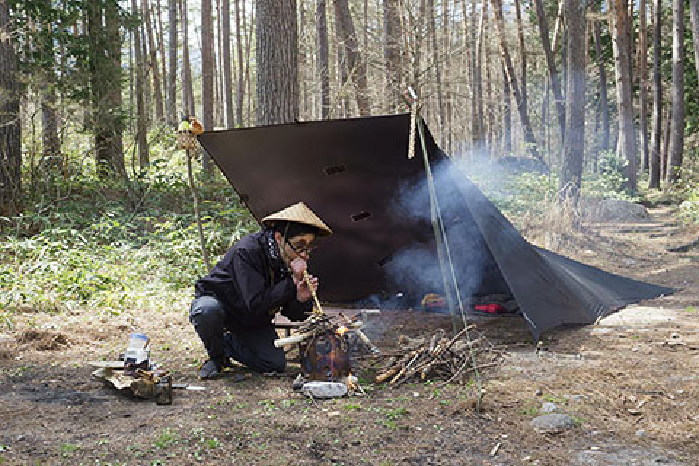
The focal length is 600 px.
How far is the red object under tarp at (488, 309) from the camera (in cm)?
497.7
